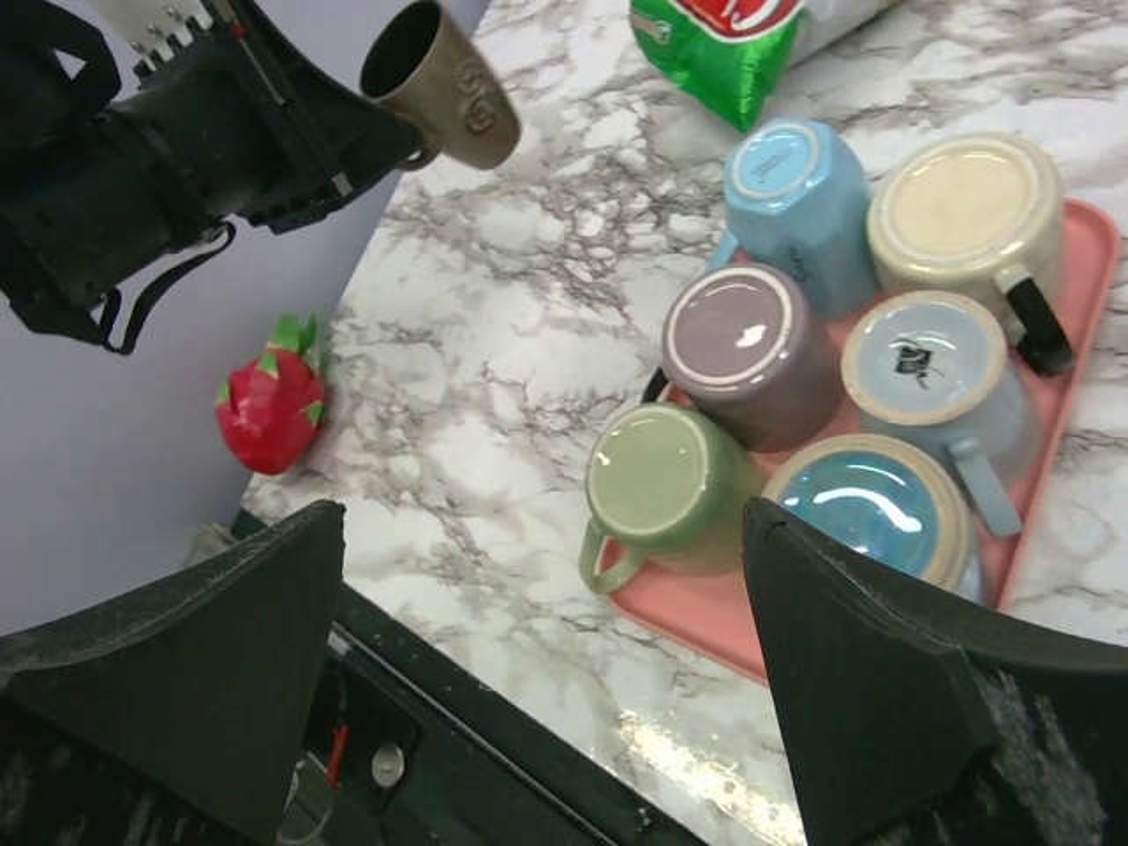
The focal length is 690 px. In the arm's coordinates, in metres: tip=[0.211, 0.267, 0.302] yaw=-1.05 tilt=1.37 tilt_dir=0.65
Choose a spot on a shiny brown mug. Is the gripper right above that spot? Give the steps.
Shiny brown mug: at (425, 71)
Going straight down, the gripper lands at: (843, 664)
Offset right in the picture ≈ -0.113 m
Offset up in the picture ≈ 0.287 m
Picture right, in the arm's axes = (cos(yaw), sin(yaw)) = (cos(-1.05), sin(-1.05)) = (0.498, -0.867)
Picture up, in the arm's axes = (-sin(yaw), cos(yaw)) = (0.867, 0.498)
Move = offset right * picture right + offset up * picture up = -0.113 * (0.498, -0.867) + 0.287 * (0.867, 0.498) = (0.193, 0.241) m
Goal = tip + move = (0.211, 0.267) + (0.193, 0.241) = (0.404, 0.508) m
Distance to move = sqrt(0.193^2 + 0.241^2) = 0.309 m
Lined up (within 0.02 m)? 0.309 >= 0.02, so no
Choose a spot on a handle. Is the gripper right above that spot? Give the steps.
Handle: at (980, 480)
Going straight down, the gripper lands at: (843, 664)
Offset right in the picture ≈ 0.086 m
Offset up in the picture ≈ 0.066 m
Picture right, in the arm's axes = (cos(yaw), sin(yaw)) = (cos(-1.05), sin(-1.05)) = (0.498, -0.867)
Picture up, in the arm's axes = (-sin(yaw), cos(yaw)) = (0.867, 0.498)
Move = offset right * picture right + offset up * picture up = 0.086 * (0.498, -0.867) + 0.066 * (0.867, 0.498) = (0.100, -0.042) m
Goal = tip + move = (0.211, 0.267) + (0.100, -0.042) = (0.311, 0.225) m
Distance to move = sqrt(0.100^2 + (-0.042)^2) = 0.108 m
Lined up (within 0.02 m)? 0.108 >= 0.02, so no
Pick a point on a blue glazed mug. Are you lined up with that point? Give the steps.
Blue glazed mug: at (797, 185)
Going straight down, the gripper lands at: (843, 664)
Offset right in the picture ≈ 0.043 m (measured in the arm's xy plane; from this camera angle, the point appears left of the landing spot)
Offset up in the picture ≈ 0.215 m
Picture right, in the arm's axes = (cos(yaw), sin(yaw)) = (cos(-1.05), sin(-1.05)) = (0.498, -0.867)
Picture up, in the arm's axes = (-sin(yaw), cos(yaw)) = (0.867, 0.498)
Move = offset right * picture right + offset up * picture up = 0.043 * (0.498, -0.867) + 0.215 * (0.867, 0.498) = (0.208, 0.070) m
Goal = tip + move = (0.211, 0.267) + (0.208, 0.070) = (0.419, 0.337) m
Distance to move = sqrt(0.208^2 + 0.070^2) = 0.219 m
Lined up (within 0.02 m)? 0.219 >= 0.02, so no
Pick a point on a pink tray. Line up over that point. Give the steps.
Pink tray: at (698, 612)
Going straight down, the gripper lands at: (843, 664)
Offset right in the picture ≈ -0.076 m
Offset up in the picture ≈ 0.036 m
Picture right, in the arm's axes = (cos(yaw), sin(yaw)) = (cos(-1.05), sin(-1.05)) = (0.498, -0.867)
Picture up, in the arm's axes = (-sin(yaw), cos(yaw)) = (0.867, 0.498)
Move = offset right * picture right + offset up * picture up = -0.076 * (0.498, -0.867) + 0.036 * (0.867, 0.498) = (-0.007, 0.084) m
Goal = tip + move = (0.211, 0.267) + (-0.007, 0.084) = (0.204, 0.351) m
Distance to move = sqrt((-0.007)^2 + 0.084^2) = 0.084 m
Lined up before moving (within 0.02 m)? 0.084 >= 0.02, so no
